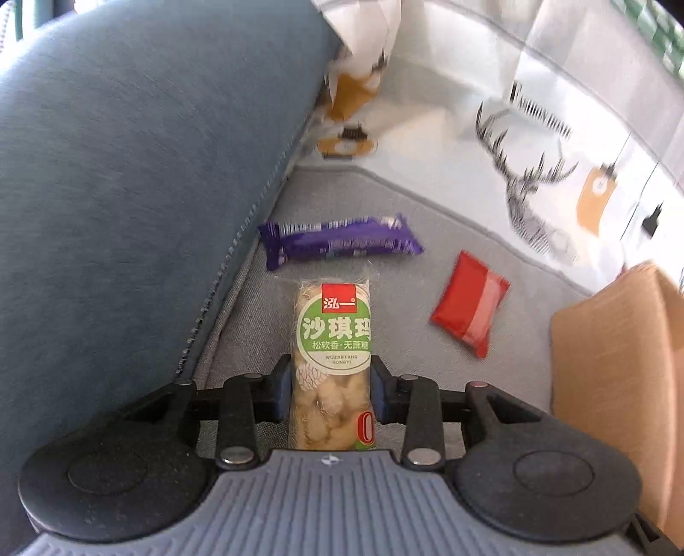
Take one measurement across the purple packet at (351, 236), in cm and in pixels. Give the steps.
True size ≈ 11.0 cm
Edges: (264, 246), (409, 230)
Apparent size = √((409 - 264)² + (246 - 230)²) = 146 px
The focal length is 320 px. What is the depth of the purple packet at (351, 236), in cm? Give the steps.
Distance from the camera = focal length × true size / apparent size = 320 × 11.0 / 146 = 24.1 cm
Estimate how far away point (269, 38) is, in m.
0.141
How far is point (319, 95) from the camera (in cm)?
28.8
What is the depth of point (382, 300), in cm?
23.4
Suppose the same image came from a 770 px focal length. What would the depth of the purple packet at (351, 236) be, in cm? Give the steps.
Distance from the camera = focal length × true size / apparent size = 770 × 11.0 / 146 = 58.0 cm
